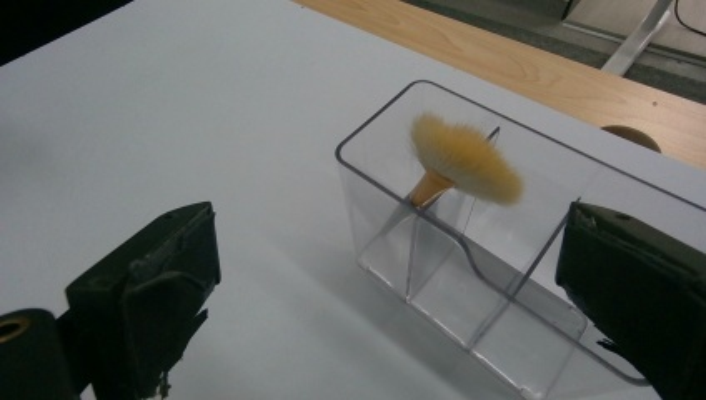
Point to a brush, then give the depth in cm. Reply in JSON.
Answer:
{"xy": [462, 164], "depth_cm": 7.9}

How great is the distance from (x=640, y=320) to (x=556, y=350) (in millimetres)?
65

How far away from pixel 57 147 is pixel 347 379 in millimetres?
315

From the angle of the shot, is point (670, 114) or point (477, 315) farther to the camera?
point (670, 114)

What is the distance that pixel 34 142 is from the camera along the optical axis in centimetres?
31.9

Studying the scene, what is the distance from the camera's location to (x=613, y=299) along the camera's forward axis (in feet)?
0.246

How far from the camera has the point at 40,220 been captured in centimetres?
27.0

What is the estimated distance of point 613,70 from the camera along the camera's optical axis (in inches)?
48.05

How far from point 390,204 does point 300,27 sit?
32.0cm

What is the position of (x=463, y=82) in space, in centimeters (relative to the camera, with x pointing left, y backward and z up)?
(-9.7, -31.5, 10.2)

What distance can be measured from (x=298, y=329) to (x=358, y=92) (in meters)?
0.207

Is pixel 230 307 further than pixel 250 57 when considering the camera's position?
No

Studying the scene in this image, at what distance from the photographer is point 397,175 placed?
192 mm

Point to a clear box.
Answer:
[500,275]

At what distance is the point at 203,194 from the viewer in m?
0.271

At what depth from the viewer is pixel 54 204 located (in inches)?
10.93

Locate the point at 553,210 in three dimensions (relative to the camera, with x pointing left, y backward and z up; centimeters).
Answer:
(-9.4, -16.9, -0.5)

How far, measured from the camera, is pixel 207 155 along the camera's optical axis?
293 mm

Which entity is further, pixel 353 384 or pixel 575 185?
pixel 353 384
